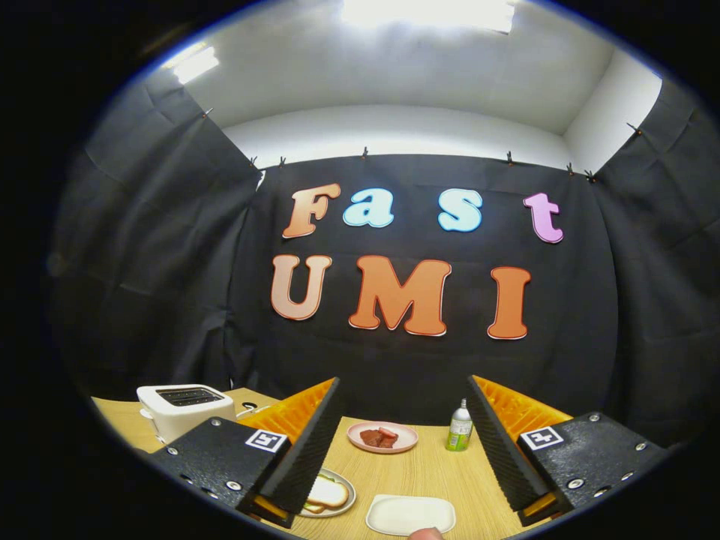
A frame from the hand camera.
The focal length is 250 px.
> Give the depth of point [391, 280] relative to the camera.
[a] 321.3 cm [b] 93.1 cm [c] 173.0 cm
b
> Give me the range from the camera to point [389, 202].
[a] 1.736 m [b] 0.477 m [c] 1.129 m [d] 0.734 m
c
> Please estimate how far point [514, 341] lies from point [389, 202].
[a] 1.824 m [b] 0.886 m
b
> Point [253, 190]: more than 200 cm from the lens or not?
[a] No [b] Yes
a
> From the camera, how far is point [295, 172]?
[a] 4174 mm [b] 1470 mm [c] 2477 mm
b
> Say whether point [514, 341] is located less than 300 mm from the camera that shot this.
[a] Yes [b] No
b
